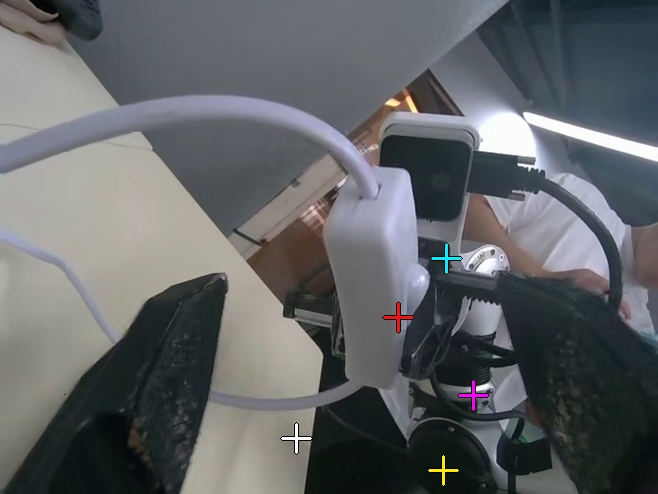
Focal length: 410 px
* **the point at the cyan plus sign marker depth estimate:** 18.7 cm
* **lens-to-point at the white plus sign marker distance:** 39.6 cm
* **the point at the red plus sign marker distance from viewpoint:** 9.9 cm
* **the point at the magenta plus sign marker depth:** 29.0 cm
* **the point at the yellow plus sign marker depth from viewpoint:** 29.6 cm
